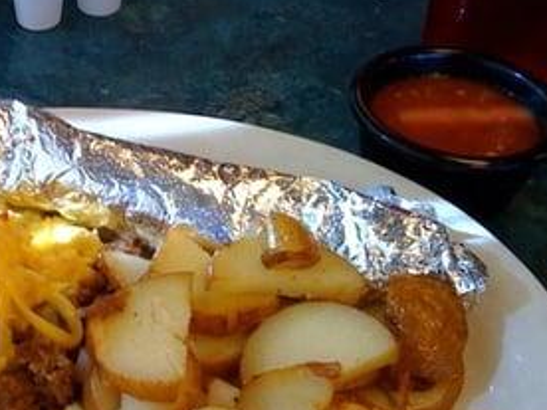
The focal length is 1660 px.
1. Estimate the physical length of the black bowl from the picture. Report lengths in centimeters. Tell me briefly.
It's about 7.4 cm long.
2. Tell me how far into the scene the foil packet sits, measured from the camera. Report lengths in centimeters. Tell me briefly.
The foil packet sits about 57.3 cm away.
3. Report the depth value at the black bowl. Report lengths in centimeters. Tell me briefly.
Close to 58.8 cm.
